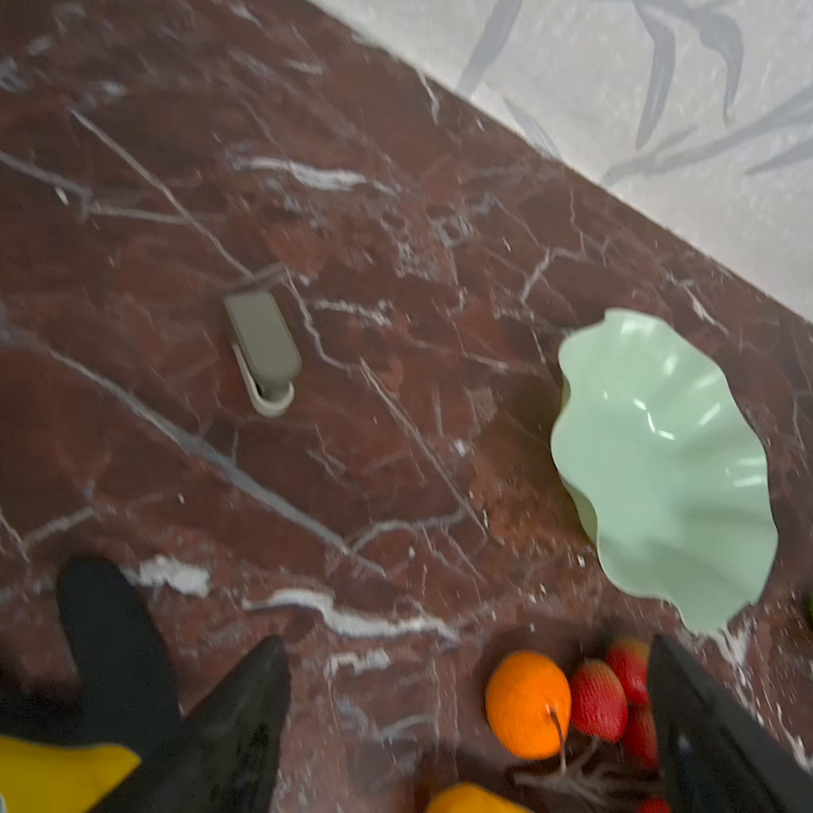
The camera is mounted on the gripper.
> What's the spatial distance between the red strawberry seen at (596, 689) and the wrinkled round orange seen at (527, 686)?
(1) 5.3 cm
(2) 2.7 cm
(1)
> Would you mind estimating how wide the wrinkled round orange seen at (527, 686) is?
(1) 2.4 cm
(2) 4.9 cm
(2)
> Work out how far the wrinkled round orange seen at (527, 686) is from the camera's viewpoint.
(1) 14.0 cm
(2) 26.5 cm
(2)
